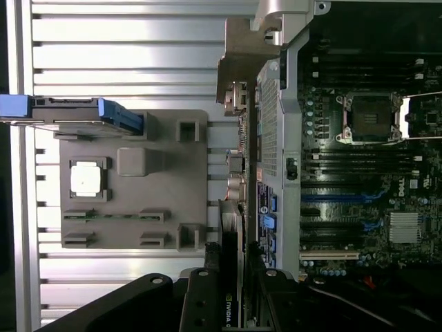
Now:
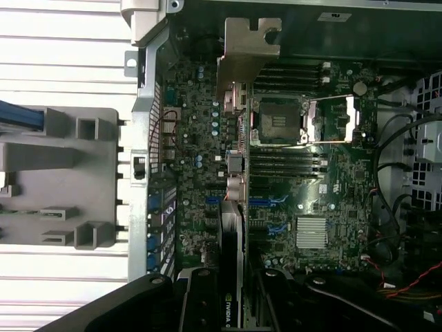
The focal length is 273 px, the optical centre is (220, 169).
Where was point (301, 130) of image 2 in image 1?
[392, 127]
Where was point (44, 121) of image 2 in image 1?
[144, 125]
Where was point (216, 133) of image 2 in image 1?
[311, 132]
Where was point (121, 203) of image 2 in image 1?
[210, 204]
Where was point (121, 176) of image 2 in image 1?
[209, 178]
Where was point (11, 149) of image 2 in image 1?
[146, 154]
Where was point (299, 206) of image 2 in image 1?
[391, 201]
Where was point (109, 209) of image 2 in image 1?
[201, 211]
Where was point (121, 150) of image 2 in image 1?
[210, 151]
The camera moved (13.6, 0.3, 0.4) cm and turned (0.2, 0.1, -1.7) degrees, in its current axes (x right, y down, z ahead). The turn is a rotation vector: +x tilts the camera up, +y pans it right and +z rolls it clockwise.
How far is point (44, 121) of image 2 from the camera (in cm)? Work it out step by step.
Match in image 1: (144, 125)
Lens distortion: small
With the camera's turn undone = (144, 125) rotated by (-0.2, -0.1, 1.7) degrees = (145, 124)
Parallax in x = 145 - 44 = 101 px
Pixels from centre = 145 - 220 = -75 px
Depth = (focal length · move right - pixels from centre · move ahead) / parallax = (273 · 13.6 - (-75) · 0.4) / 101 = (3712.8 - (-30)) / 101 = 3742.8 / 101 = 37.1 cm
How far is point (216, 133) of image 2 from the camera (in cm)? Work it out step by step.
Match in image 1: (311, 132)
Lens distortion: small
With the camera's turn undone = (311, 132) rotated by (-0.2, -0.1, 1.7) degrees = (311, 136)
Parallax in x = 311 - 216 = 95 px
Pixels from centre = 311 - 220 = 91 px
Depth = (focal length · move right - pixels from centre · move ahead) / parallax = (273 · 13.6 - 91 · 0.4) / 95 = (3712.8 - 36.4) / 95 = 3676.4 / 95 = 38.7 cm
